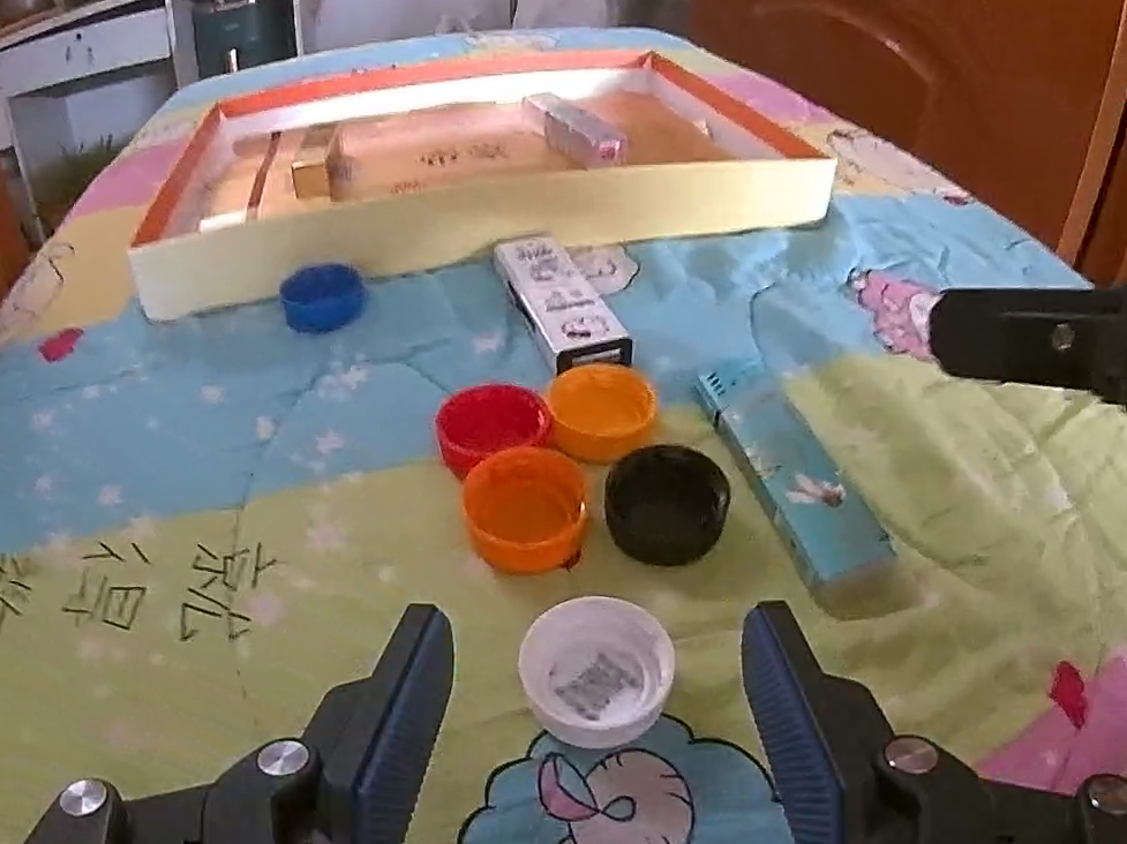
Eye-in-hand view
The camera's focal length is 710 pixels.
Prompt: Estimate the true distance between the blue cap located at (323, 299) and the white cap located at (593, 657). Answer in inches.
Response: A straight line from the blue cap located at (323, 299) to the white cap located at (593, 657) would be 6.8 inches long.

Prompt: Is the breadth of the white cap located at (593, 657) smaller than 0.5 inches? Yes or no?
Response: No

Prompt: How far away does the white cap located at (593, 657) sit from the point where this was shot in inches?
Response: The distance from the camera to the white cap located at (593, 657) is 5.6 inches.

